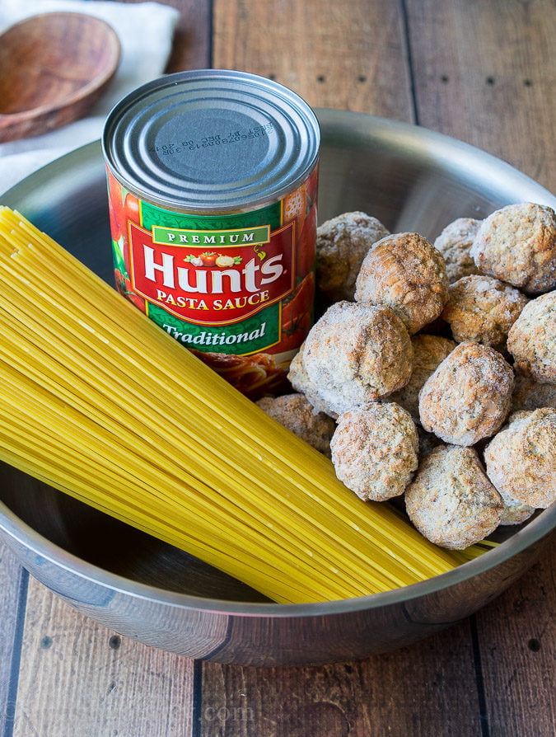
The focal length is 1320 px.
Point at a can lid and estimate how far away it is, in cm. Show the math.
Location: (211, 140)
Edge pixels: (102, 142), (320, 140)
Span in pixels = sqrt((320 - 102)^2 + (142 - 140)^2) = 218 px
Actual span ≈ 8.8 cm
Distance from the camera = focal length * actual span / span in pixels = 1320 * 8.8 / 218 = 53.3 cm
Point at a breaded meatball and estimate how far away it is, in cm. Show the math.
Location: (357, 354)
Edge pixels: (313, 388), (401, 321)
Span in pixels = sqrt((401 - 313)^2 + (388 - 321)^2) = 111 px
Actual span ≈ 4.3 cm
Distance from the camera = focal length * actual span / span in pixels = 1320 * 4.3 / 111 = 51.1 cm
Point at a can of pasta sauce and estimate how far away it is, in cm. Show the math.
Location: (218, 218)
Edge pixels: (191, 72), (250, 396)
Span in pixels = sqrt((250 - 191)^2 + (396 - 72)^2) = 329 px
Actual span ≈ 13.4 cm
Distance from the camera = focal length * actual span / span in pixels = 1320 * 13.4 / 329 = 53.8 cm
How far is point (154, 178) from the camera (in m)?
0.517
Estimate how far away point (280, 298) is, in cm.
55.1
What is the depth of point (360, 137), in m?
0.648
